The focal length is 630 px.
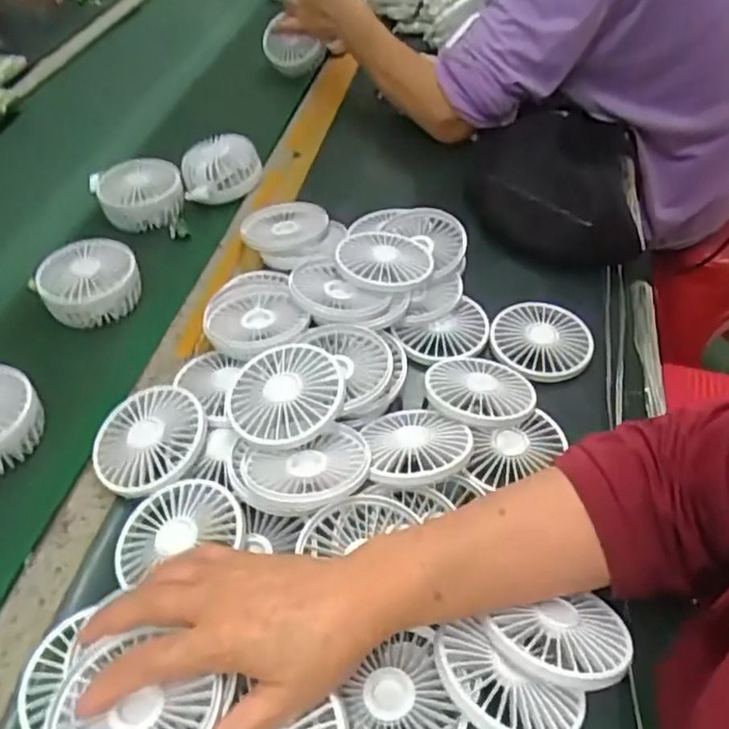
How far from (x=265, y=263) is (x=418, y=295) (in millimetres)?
159

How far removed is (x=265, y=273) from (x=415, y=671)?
1.238ft

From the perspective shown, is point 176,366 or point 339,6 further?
point 339,6

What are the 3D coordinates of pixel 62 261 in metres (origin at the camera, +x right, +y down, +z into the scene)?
(-0.288, -0.099, 0.605)

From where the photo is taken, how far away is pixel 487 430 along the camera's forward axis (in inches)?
18.90

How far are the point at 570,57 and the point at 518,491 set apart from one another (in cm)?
51.2

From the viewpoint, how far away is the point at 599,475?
381 mm

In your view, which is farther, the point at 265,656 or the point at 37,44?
the point at 37,44

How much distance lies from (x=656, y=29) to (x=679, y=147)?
0.637 ft

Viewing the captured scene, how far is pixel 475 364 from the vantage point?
1.742ft

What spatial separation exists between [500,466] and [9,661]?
0.344 meters

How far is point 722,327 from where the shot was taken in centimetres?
105.5

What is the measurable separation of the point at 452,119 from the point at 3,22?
109.5 centimetres

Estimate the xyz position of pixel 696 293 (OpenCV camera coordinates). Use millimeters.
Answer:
(524, -112, 1002)

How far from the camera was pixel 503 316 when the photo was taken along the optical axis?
1.856 ft

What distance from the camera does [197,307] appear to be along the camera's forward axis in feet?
1.914

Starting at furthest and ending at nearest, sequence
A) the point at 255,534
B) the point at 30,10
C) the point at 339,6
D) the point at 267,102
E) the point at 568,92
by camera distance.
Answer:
the point at 30,10 → the point at 267,102 → the point at 339,6 → the point at 568,92 → the point at 255,534

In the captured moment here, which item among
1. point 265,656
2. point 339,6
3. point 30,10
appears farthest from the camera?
point 30,10

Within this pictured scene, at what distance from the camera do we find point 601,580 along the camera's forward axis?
0.382 m

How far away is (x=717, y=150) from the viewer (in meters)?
0.829

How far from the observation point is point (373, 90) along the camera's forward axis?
0.850 m

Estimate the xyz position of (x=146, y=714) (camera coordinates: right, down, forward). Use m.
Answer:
(-0.112, 0.180, 0.326)

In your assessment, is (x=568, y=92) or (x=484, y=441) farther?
(x=568, y=92)
